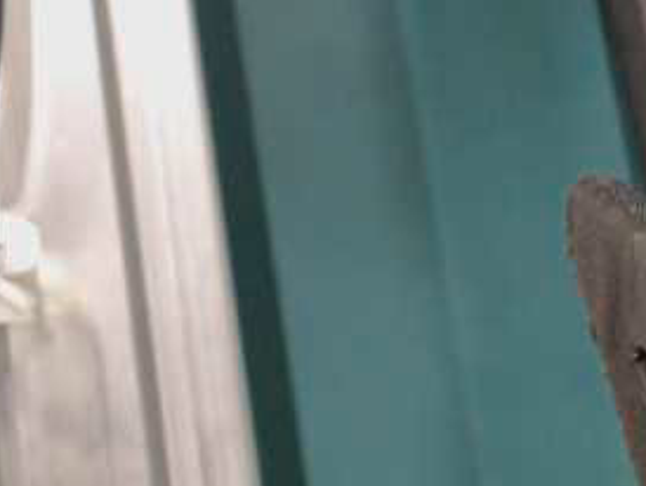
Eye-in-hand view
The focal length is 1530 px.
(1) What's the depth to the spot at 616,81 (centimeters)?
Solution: 32.1 cm
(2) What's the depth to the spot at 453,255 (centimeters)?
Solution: 31.2 cm
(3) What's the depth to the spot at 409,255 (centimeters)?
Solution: 31.1 cm
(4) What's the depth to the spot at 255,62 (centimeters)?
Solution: 31.4 cm
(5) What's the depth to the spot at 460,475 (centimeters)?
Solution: 30.4 cm
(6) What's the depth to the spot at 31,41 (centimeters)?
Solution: 29.1 cm
